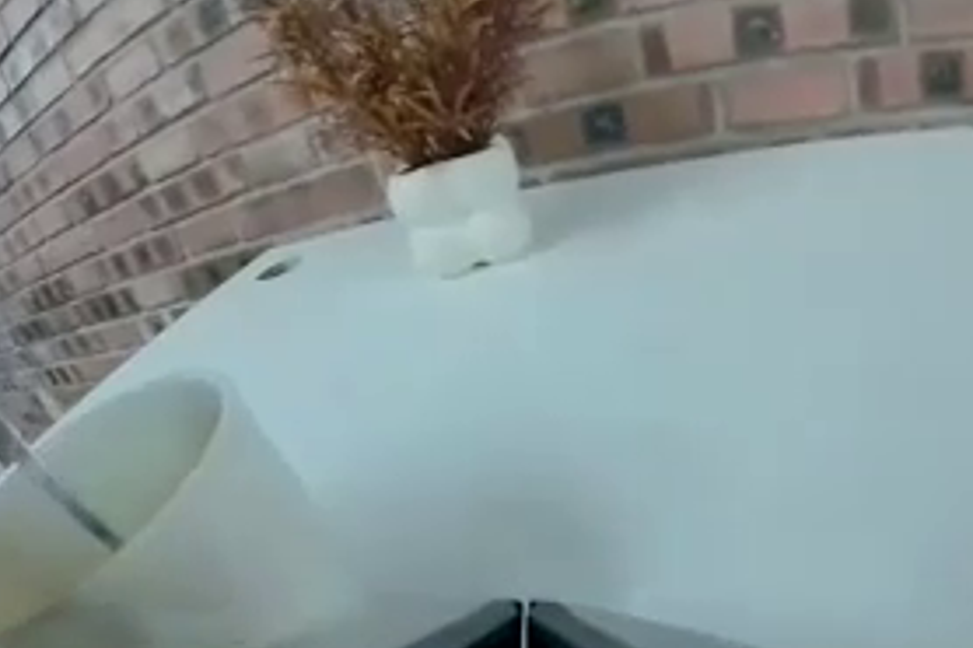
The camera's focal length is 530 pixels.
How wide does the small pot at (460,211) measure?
83 millimeters
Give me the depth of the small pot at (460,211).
348 millimeters
